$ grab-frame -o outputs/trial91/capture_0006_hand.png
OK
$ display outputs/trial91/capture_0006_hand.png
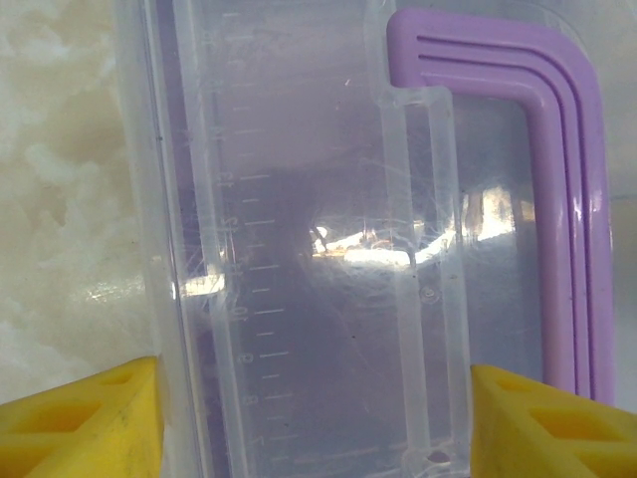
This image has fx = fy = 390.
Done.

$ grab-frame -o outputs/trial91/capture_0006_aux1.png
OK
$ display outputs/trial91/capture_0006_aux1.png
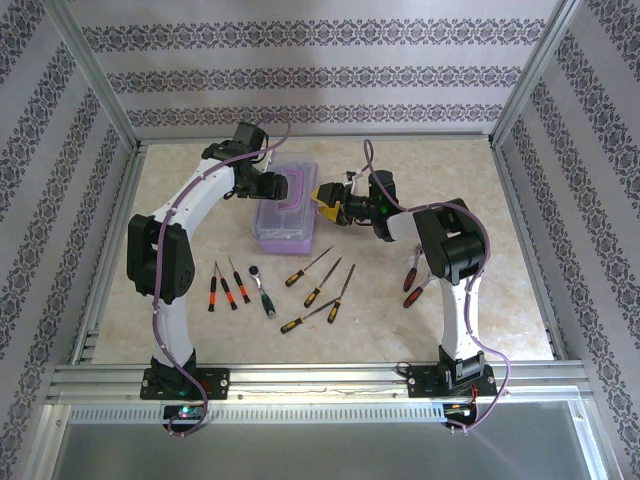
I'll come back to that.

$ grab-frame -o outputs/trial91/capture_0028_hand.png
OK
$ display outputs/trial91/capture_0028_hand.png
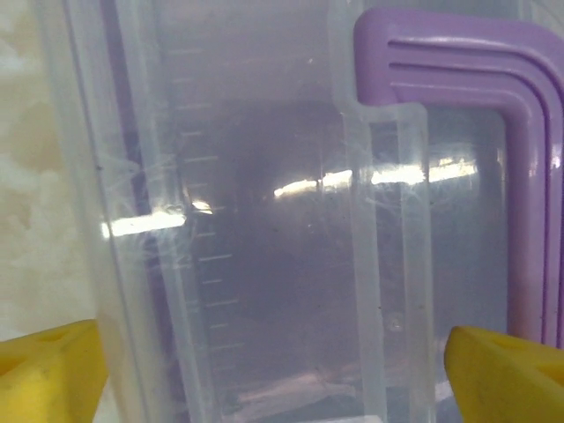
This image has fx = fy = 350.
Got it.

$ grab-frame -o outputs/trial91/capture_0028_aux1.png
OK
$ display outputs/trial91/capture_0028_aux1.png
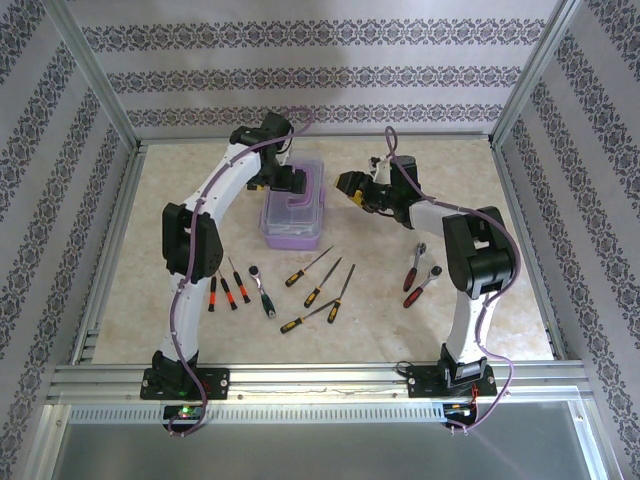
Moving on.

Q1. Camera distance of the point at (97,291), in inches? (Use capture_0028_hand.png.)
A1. 7.8 inches

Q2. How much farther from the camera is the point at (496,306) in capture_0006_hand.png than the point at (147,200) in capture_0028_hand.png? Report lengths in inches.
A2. 2.1 inches

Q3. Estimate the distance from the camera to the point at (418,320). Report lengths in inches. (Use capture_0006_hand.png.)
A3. 9.2 inches

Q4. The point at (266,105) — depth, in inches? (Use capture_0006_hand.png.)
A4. 8.3 inches

